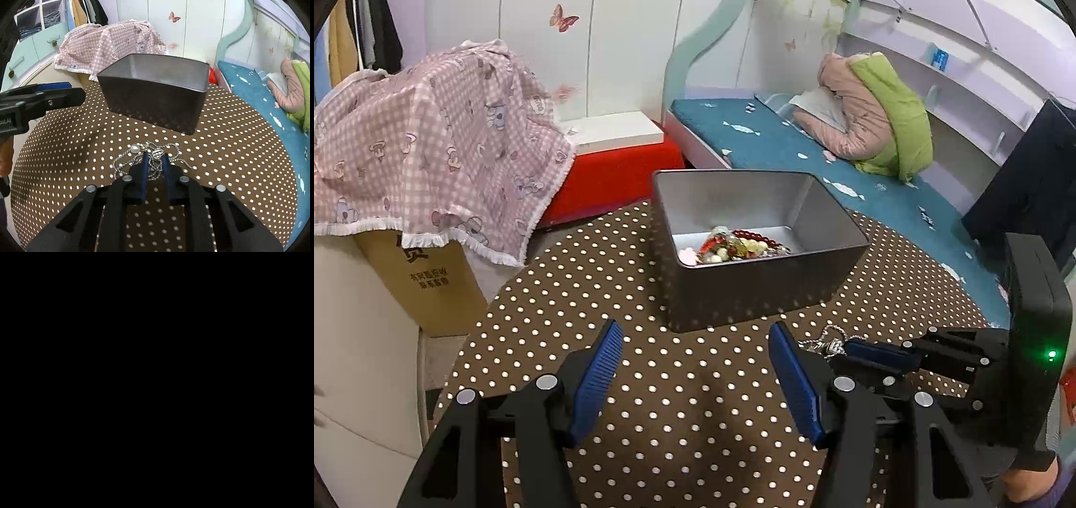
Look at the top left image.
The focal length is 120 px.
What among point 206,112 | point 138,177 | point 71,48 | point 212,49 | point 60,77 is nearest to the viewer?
point 138,177

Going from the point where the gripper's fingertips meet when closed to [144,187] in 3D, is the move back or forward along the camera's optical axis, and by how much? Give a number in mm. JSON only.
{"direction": "back", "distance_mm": 58}

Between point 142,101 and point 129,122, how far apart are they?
0.045m

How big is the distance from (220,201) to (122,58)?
0.226 m

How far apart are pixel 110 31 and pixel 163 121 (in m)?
0.710

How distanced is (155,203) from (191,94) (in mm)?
113

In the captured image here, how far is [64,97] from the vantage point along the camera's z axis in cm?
8.9

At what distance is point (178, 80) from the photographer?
116mm

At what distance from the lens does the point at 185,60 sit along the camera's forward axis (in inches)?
6.37

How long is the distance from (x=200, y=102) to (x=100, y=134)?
139 millimetres

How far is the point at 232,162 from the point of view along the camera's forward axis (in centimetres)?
12.3

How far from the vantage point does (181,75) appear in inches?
4.84

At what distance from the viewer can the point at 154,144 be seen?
147 millimetres

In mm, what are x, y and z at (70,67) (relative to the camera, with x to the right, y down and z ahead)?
(-651, -456, 666)

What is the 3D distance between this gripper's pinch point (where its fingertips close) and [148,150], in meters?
0.016

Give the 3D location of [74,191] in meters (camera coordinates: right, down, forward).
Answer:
(-0.099, 0.080, 0.106)

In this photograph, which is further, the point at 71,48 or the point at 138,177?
the point at 71,48

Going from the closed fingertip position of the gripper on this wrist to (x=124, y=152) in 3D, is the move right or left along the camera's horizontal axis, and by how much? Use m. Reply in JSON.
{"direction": "left", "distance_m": 0.039}

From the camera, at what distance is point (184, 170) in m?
0.124

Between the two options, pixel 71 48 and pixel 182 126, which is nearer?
pixel 182 126

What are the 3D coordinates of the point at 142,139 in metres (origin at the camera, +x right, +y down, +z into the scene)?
(-0.016, 0.017, 0.153)

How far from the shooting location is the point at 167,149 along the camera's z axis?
14.2cm

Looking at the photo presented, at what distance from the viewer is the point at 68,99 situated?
9.4 cm

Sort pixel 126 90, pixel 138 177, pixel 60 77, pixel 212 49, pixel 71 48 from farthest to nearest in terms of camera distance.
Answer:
pixel 212 49
pixel 60 77
pixel 71 48
pixel 126 90
pixel 138 177

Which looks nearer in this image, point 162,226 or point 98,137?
point 162,226

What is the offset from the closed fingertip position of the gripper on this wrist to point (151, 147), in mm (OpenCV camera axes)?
(-5, -11, 15)

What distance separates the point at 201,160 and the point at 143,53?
1.019 meters
